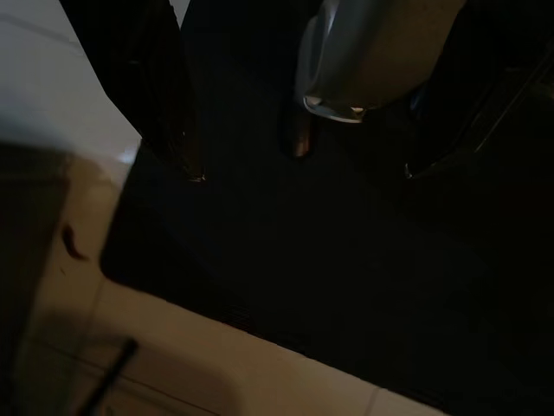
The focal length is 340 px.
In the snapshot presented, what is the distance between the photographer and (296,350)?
0.691 m

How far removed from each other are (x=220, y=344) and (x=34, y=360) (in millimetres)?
433

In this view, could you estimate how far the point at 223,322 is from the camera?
0.690 meters

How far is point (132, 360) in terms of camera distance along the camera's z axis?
73.6 cm

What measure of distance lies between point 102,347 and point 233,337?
0.968 ft

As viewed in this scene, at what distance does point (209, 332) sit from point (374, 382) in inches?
13.78

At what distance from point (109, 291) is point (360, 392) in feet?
1.812

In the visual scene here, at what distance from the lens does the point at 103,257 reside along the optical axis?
0.691m

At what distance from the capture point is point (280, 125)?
0.637 metres

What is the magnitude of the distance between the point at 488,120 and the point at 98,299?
2.599 ft

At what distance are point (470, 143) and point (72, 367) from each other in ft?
2.984

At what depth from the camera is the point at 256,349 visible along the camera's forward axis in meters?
0.696

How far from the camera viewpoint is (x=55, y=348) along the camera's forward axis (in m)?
0.757

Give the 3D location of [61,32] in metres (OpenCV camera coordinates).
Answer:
(-0.414, -0.351, 0.657)

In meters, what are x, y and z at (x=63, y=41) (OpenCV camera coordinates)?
(-0.411, -0.336, 0.659)

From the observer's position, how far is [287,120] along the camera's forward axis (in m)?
0.624

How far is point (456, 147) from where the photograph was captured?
8.4cm

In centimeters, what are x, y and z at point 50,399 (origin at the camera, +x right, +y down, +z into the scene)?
(-51.1, 41.5, 77.6)
